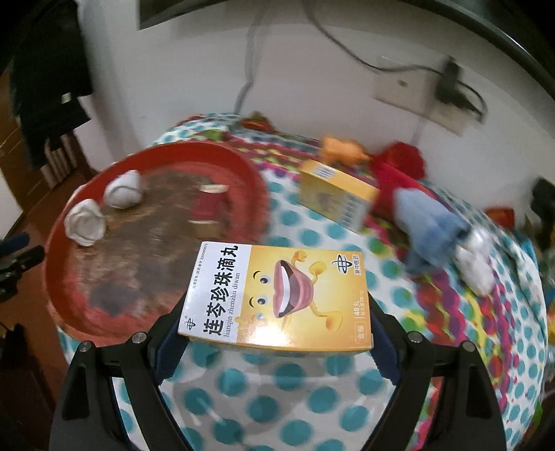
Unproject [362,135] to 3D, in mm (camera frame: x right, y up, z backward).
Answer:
(162, 188, -347)

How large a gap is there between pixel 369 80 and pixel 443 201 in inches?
9.65

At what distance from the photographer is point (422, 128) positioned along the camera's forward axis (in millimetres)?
273

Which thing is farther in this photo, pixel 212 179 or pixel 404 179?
pixel 212 179

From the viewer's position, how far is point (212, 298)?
90mm

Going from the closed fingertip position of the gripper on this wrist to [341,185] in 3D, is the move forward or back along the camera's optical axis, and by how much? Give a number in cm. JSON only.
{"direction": "forward", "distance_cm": 8.8}

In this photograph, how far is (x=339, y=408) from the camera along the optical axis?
12.3 cm

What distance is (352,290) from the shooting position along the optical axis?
93 millimetres

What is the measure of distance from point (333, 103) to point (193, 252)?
13.62 inches

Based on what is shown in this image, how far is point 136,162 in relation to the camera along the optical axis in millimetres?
309

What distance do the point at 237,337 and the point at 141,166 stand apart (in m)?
0.37

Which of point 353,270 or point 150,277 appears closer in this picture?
point 353,270

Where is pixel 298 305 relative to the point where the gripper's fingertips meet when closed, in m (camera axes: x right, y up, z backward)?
(0.008, 0.006, 0.041)

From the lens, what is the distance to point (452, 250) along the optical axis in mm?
154

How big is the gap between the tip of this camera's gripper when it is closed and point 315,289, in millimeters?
42

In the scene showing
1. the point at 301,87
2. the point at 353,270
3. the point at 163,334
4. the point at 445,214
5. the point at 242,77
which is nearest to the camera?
the point at 163,334

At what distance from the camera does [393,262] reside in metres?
0.21

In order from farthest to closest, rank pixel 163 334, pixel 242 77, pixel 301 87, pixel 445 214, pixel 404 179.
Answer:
1. pixel 242 77
2. pixel 301 87
3. pixel 404 179
4. pixel 445 214
5. pixel 163 334

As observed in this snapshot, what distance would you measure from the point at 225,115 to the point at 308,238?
37.9 cm

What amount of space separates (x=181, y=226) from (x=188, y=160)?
153 millimetres

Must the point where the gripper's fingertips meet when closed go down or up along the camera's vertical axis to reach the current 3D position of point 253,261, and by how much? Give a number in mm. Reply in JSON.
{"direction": "up", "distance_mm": 24}

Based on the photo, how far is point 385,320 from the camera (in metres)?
0.08

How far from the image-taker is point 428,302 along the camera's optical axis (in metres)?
0.18

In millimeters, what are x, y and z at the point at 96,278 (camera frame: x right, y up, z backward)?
(-219, -52, -187)

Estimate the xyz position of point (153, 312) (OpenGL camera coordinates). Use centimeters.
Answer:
(-11.8, -7.4, -17.1)

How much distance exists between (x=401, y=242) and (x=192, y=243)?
0.25 meters
